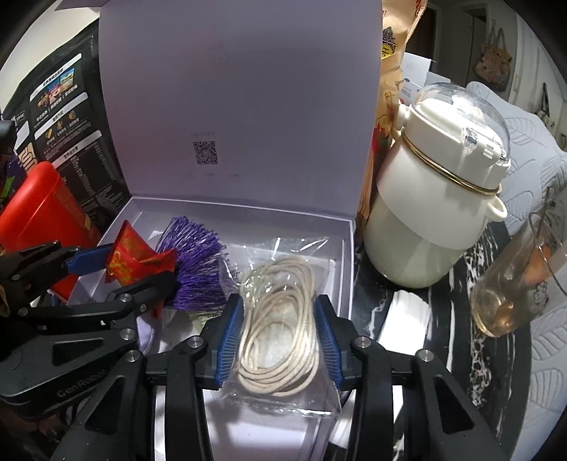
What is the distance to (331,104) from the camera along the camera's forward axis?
10.2 cm

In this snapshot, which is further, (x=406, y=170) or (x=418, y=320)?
(x=418, y=320)

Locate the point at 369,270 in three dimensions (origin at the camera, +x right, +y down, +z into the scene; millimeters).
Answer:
(83, 26, 187)

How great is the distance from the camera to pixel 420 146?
9.7 centimetres

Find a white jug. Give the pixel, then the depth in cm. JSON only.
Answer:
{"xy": [436, 198], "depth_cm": 10.1}

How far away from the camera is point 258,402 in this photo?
125mm

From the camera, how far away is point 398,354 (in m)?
0.07

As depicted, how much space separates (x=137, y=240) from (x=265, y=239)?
0.11 metres

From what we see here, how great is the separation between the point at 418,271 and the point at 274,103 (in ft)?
0.52

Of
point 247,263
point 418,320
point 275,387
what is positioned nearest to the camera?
point 275,387

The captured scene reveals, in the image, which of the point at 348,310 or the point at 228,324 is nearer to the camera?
the point at 228,324

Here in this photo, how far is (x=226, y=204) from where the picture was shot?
0.560ft

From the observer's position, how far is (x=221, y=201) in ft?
0.56

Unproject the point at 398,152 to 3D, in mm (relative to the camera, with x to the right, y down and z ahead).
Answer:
(77, -58, 117)

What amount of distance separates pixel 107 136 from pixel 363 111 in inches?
9.35

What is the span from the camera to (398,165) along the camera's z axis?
11.8 cm

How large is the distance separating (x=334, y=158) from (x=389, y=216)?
0.06 m

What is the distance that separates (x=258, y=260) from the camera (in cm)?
19.6
